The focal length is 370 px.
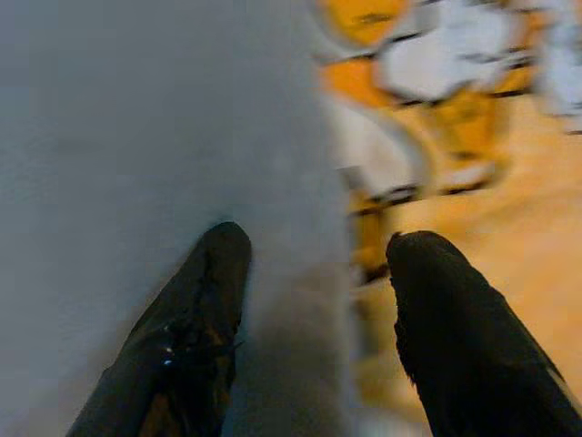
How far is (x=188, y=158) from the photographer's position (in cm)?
10.3

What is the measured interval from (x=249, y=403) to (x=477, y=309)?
63mm

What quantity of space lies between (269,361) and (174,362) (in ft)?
0.155

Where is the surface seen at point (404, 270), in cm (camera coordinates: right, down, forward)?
(2.7, 1.3, 8.9)

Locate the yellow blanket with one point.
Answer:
(454, 183)

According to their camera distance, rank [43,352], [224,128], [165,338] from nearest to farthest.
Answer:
[165,338]
[43,352]
[224,128]

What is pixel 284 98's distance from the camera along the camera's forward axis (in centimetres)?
12.2

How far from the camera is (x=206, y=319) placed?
0.068 meters

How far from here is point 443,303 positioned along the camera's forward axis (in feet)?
0.237

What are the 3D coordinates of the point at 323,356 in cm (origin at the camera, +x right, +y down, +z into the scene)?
(0.9, 4.0, 10.7)

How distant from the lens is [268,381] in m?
0.101

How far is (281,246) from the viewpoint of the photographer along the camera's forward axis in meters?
0.116

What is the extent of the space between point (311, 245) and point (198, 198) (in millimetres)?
39

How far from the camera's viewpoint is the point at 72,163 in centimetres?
9.3

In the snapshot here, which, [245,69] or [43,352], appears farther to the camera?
[245,69]

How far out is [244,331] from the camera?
10.4cm

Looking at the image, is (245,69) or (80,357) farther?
(245,69)
